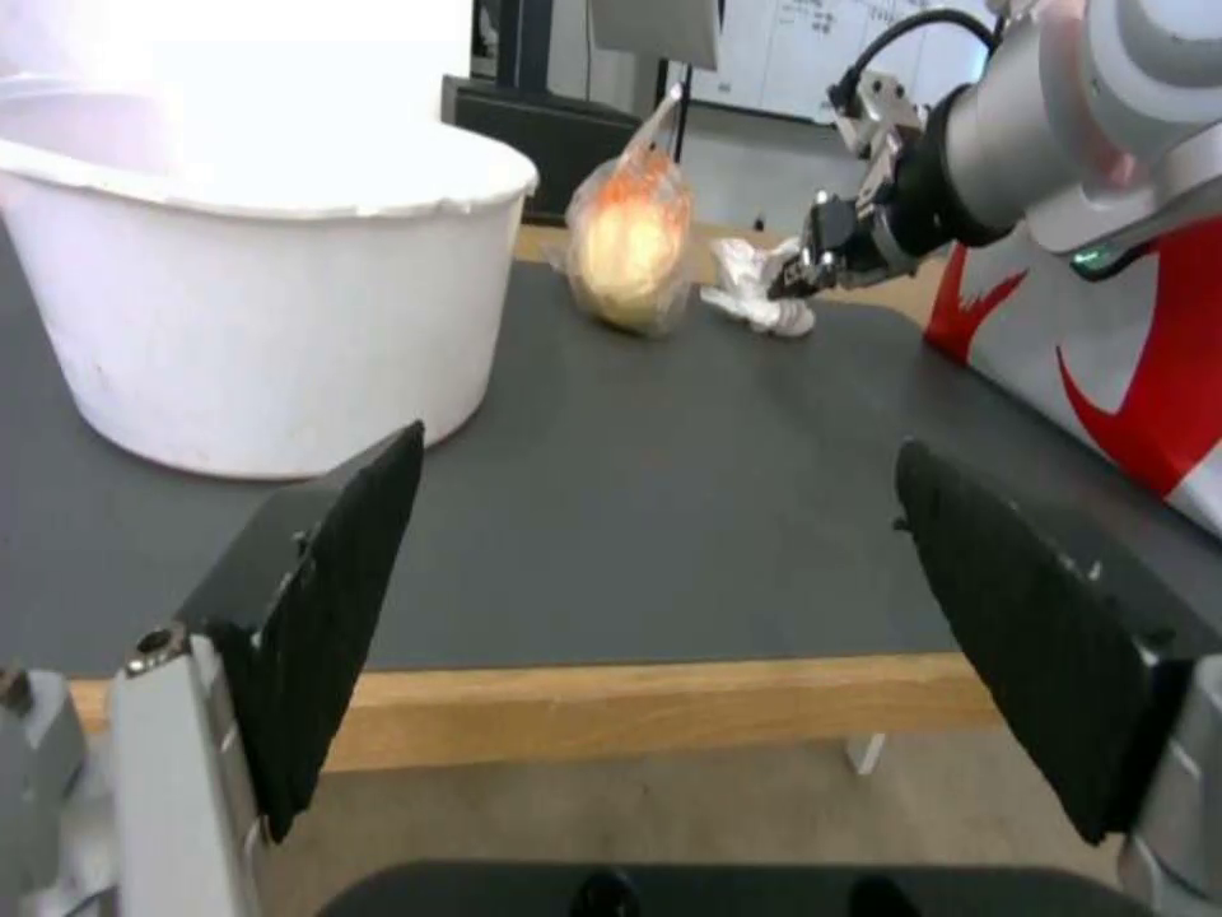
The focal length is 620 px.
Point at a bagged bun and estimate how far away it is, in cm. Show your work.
Position in the image: (630, 250)
Opposite edges: (568, 208), (692, 211)
Apparent size = √((692 - 568)² + (211 - 208)²) = 124 px
Real size ≈ 9.3 cm
Distance = focal length · real size / apparent size = 620 · 9.3 / 124 = 46.5 cm
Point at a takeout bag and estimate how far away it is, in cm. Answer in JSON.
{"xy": [1122, 368], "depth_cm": 37.9}
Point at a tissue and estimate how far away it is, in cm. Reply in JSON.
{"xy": [759, 285], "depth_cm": 50.6}
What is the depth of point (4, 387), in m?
0.279
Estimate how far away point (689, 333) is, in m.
0.479
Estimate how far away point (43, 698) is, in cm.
6.9
